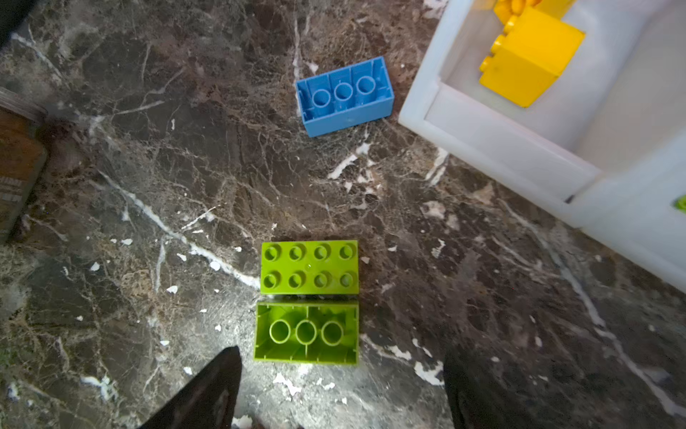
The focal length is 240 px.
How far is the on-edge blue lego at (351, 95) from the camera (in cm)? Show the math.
Real span ≈ 6.6 cm
Opposite edges: (300, 110), (390, 84)
Span in pixels = √((390 - 300)² + (110 - 84)²) = 94 px
Depth = focal length × real span / span in pixels = 240 × 6.6 / 94 = 16.9 cm
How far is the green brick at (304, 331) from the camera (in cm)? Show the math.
Real span ≈ 6.4 cm
Opposite edges: (256, 331), (357, 333)
Span in pixels = √((357 - 256)² + (333 - 331)²) = 101 px
Depth = focal length × real span / span in pixels = 240 × 6.4 / 101 = 15.2 cm
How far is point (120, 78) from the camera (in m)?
0.215
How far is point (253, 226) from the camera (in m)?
0.182
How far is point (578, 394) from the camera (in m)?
0.146
